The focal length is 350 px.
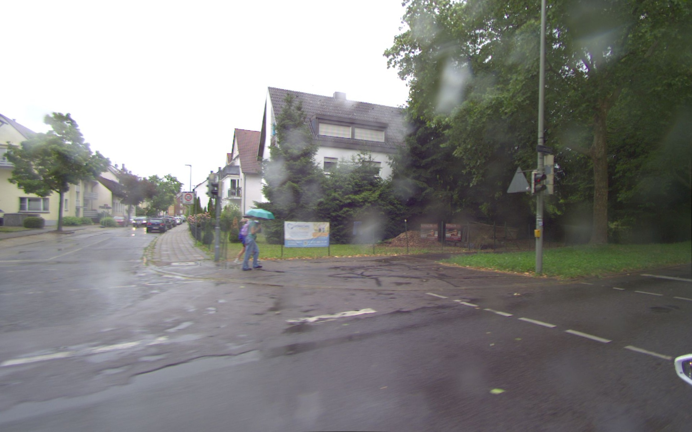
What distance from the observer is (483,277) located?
8.86m

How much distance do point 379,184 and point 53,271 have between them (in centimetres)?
1829

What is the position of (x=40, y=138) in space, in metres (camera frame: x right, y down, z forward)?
(-26.21, -6.61, 30.21)

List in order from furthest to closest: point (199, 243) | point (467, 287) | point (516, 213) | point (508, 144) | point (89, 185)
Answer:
point (89, 185) > point (516, 213) > point (508, 144) > point (199, 243) > point (467, 287)

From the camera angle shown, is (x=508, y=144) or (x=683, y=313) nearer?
(x=683, y=313)

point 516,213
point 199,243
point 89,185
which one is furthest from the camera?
point 89,185

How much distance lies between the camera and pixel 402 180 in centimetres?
2414

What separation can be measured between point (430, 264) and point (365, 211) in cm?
1225

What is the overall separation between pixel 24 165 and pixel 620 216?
174 feet

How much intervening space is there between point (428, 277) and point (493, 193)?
2644 cm

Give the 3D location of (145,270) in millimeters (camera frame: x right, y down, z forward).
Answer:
(-5884, 1455, 10260)

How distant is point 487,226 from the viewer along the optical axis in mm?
23873

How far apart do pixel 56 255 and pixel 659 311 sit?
17.2m

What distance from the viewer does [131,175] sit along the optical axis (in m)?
60.8

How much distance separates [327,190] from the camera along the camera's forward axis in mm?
22834

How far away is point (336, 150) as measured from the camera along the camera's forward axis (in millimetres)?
27626

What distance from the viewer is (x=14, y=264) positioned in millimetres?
10761

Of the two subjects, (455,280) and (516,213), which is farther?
(516,213)

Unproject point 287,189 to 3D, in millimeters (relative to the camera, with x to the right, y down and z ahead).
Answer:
(-3774, -1700, 21775)

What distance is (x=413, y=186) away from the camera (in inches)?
973

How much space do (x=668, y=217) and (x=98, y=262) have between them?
164 feet

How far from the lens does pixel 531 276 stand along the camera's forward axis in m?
9.41

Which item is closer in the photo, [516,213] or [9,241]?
[9,241]
